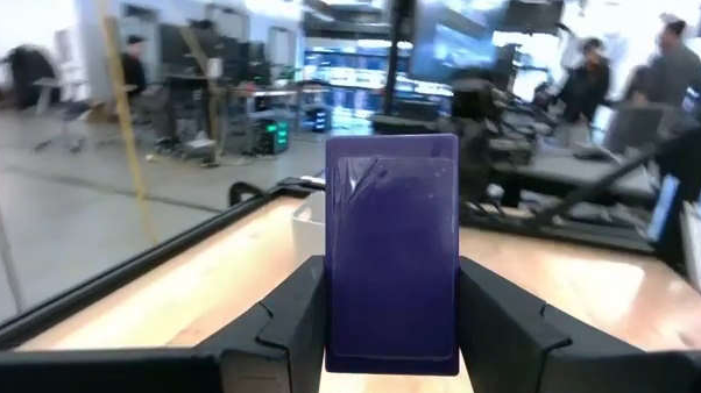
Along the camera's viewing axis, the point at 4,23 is 4.3 m out.
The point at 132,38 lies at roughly 4.2 m from the camera.
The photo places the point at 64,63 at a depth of 4.7 m.
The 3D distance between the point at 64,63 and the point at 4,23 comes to 0.6 m.
